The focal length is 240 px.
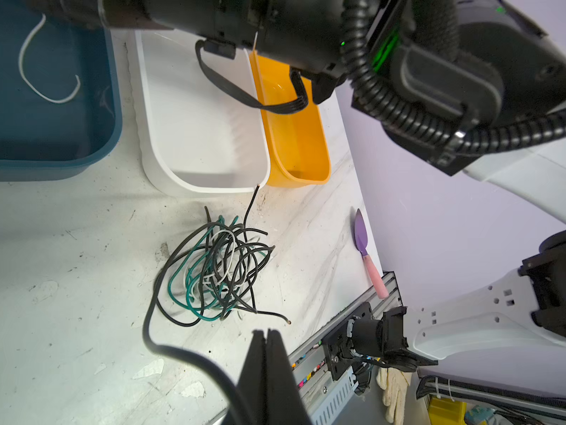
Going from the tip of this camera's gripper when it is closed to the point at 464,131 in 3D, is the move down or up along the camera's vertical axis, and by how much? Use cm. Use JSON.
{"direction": "up", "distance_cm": 8.3}

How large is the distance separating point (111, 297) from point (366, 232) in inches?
22.95

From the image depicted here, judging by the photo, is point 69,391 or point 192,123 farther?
point 192,123

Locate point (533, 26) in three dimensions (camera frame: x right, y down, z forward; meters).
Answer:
(0.102, -0.071, 0.103)

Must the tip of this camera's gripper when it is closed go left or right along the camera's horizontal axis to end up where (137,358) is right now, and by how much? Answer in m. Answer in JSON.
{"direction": "left", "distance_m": 0.138}

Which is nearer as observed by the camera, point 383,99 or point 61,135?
point 383,99

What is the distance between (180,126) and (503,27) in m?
0.317

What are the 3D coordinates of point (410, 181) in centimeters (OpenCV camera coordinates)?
(35.8, -8.3, 70.1)

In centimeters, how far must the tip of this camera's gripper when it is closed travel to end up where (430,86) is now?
12.0

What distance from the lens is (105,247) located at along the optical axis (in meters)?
0.228

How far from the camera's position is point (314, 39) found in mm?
116

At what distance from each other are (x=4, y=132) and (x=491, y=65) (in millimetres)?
335

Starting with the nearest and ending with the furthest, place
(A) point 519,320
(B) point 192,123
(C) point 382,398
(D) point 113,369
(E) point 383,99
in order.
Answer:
(E) point 383,99, (D) point 113,369, (A) point 519,320, (B) point 192,123, (C) point 382,398

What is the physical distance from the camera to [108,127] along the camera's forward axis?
0.207 metres

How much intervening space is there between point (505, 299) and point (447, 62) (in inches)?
11.30

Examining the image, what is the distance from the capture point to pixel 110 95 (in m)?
0.204

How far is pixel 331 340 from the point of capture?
1.472 ft

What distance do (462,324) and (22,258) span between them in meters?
0.465

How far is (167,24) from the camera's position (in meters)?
0.117

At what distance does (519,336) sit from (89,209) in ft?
1.469

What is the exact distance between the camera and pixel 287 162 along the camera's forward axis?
1.567ft

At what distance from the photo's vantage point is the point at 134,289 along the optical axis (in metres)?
0.239

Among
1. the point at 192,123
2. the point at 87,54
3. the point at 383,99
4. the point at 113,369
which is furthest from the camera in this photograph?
the point at 192,123

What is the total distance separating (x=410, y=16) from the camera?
9.8cm

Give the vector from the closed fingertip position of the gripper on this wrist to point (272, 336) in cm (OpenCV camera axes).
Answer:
(0.3, -0.7, -0.7)

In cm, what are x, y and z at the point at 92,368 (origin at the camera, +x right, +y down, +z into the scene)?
(-16.9, 12.9, 20.3)

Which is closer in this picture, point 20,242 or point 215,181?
point 20,242
